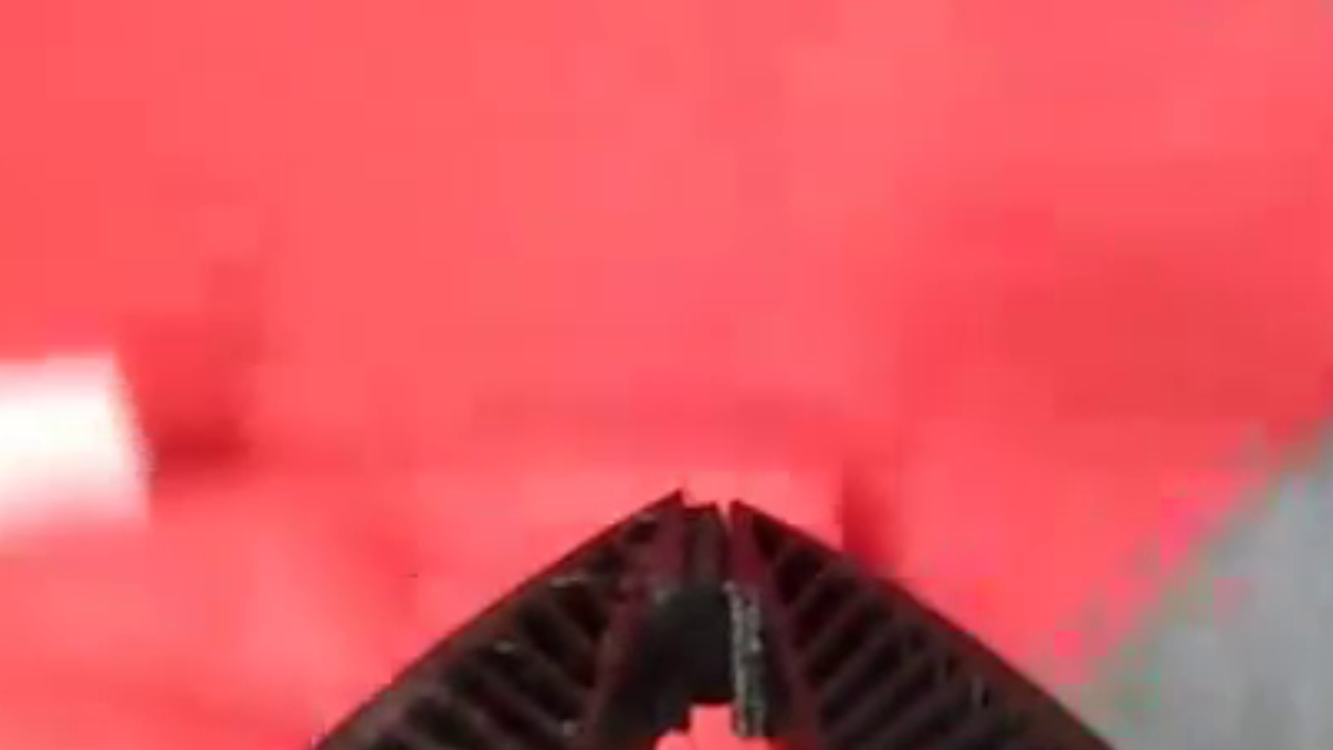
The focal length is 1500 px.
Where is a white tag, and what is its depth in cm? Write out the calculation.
Pixel: (41, 449)
Endpoints: (18, 362), (55, 527)
Apparent size = sqrt((55 - 18)^2 + (527 - 362)^2) = 169 px
Real size: about 2.0 cm
Distance = focal length * real size / apparent size = 1500 * 2.0 / 169 = 17.8 cm
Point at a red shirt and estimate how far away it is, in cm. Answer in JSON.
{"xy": [615, 1], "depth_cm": 16.1}
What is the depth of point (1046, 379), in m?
0.178
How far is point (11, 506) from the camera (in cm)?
17.2
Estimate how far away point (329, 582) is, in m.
0.177
